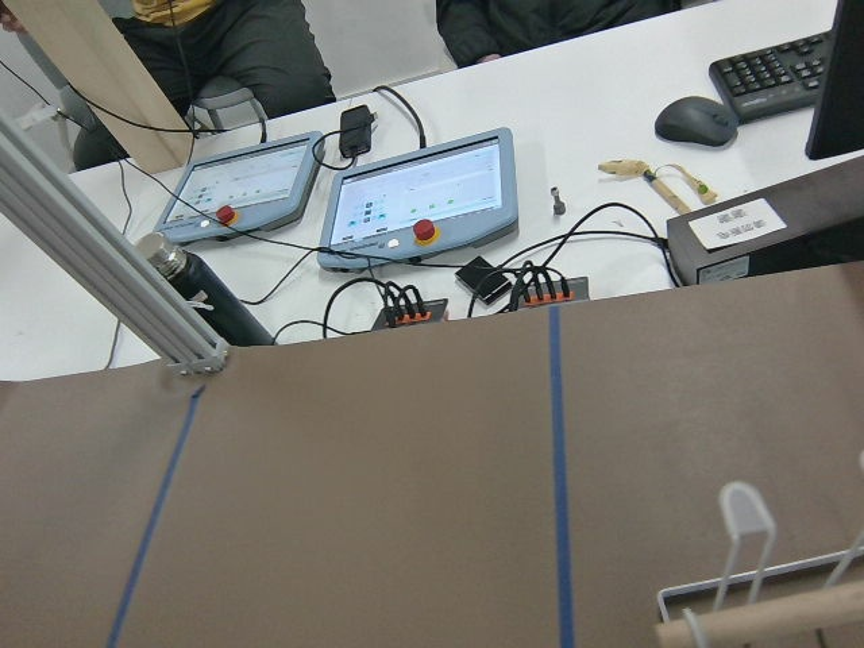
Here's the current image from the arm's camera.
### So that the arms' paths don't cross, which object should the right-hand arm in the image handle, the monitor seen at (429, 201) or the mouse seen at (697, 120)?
The mouse.

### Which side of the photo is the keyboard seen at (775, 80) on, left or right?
Right.

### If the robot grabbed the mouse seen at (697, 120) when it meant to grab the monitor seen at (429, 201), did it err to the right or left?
Right.

